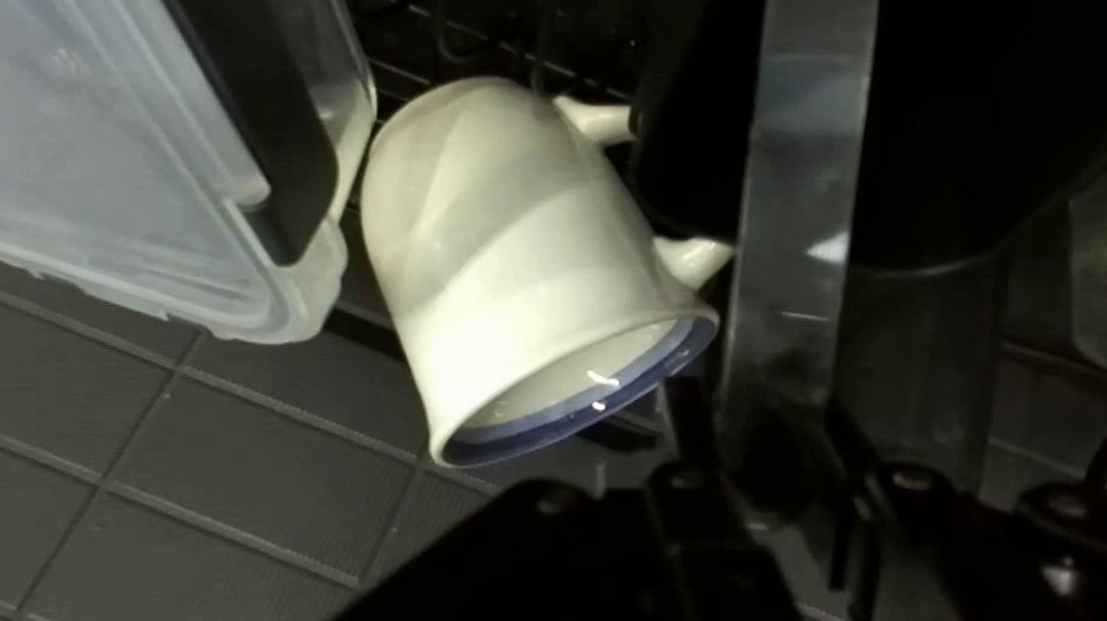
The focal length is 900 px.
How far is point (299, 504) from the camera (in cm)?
32.1
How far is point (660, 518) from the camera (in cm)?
11.8
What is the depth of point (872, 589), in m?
0.129
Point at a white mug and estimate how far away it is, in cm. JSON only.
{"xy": [525, 243], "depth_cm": 23.4}
